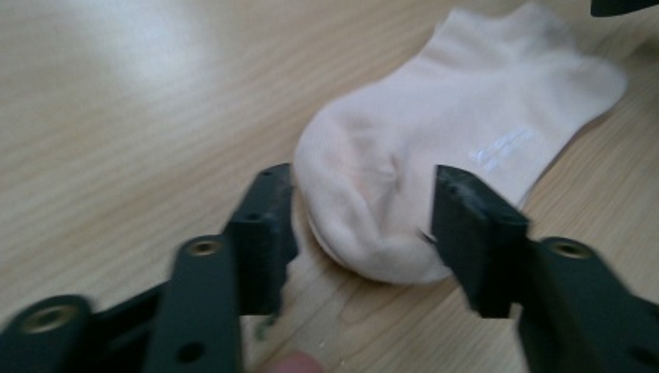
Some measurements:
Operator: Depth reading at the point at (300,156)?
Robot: 11.5 centimeters
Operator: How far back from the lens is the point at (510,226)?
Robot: 6.7 centimeters
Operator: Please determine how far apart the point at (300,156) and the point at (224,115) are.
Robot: 5.3 centimeters
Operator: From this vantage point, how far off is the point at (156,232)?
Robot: 11.5 centimeters
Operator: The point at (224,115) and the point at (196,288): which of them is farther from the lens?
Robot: the point at (224,115)
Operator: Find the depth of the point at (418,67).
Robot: 16.5 centimeters
